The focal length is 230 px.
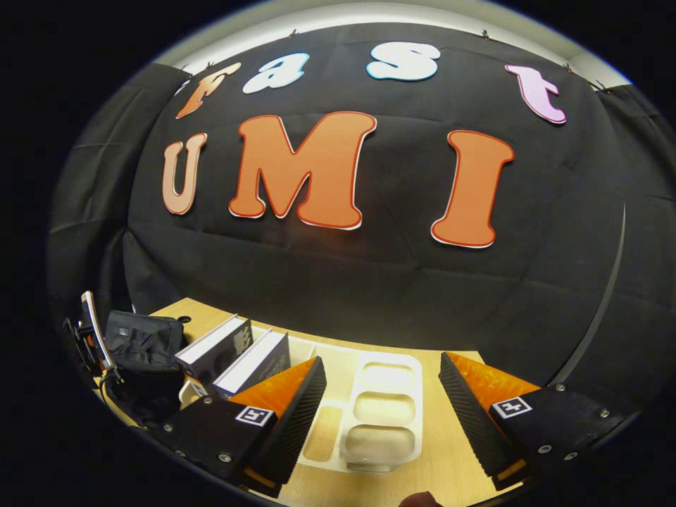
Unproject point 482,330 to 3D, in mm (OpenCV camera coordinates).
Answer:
(409, 255, 522)

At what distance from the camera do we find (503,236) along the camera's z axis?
430 mm

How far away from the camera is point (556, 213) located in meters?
0.38

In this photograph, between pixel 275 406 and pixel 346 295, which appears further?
pixel 346 295

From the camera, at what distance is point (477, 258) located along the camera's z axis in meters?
0.46

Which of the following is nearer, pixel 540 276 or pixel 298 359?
pixel 298 359

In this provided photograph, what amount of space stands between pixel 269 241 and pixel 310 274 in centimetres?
14.3

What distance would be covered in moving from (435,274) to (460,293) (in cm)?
9.8

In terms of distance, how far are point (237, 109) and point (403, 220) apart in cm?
60.1

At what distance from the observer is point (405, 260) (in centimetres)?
49.9

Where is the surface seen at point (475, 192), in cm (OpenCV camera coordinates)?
(29.6, -15.7, 41.4)

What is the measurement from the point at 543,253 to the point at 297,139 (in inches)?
27.59

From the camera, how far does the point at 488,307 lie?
0.49 metres

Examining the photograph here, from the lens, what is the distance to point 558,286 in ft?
1.38

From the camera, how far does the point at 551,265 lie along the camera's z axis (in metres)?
0.41

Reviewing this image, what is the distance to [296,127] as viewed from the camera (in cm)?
45.3

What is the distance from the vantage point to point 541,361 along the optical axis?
0.49m

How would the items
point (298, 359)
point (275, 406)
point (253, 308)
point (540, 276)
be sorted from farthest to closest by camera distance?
point (253, 308)
point (540, 276)
point (298, 359)
point (275, 406)

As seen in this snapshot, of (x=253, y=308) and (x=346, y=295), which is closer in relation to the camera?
(x=346, y=295)

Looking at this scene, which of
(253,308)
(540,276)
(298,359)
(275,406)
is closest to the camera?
(275,406)

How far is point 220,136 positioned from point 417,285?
0.71 m

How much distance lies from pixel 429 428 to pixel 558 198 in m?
0.71

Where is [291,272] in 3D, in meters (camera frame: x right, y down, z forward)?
(-0.123, 0.054, 0.581)
